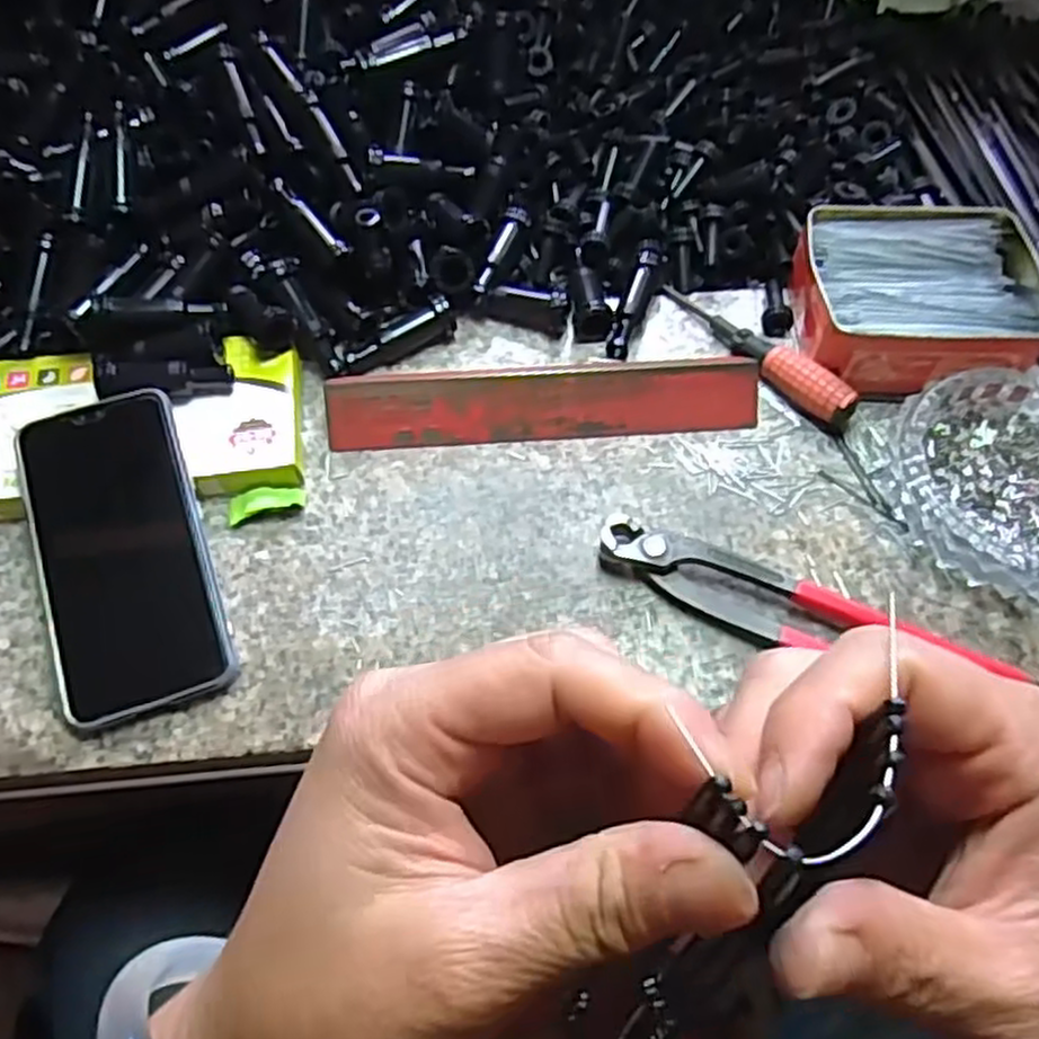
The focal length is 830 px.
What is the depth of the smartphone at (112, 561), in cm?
39.3
